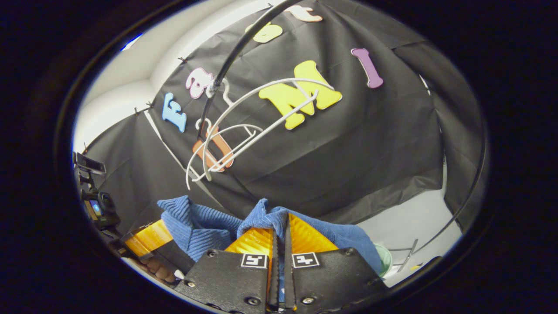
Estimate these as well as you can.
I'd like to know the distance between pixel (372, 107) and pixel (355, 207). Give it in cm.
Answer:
87.0 cm.
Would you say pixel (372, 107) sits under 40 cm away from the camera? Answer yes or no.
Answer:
No.
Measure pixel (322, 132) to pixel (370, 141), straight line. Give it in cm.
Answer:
31.5 cm.
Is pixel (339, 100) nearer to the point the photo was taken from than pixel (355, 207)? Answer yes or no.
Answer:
Yes.
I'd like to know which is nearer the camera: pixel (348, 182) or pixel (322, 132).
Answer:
Pixel (322, 132).
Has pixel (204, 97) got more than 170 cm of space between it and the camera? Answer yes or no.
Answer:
No.
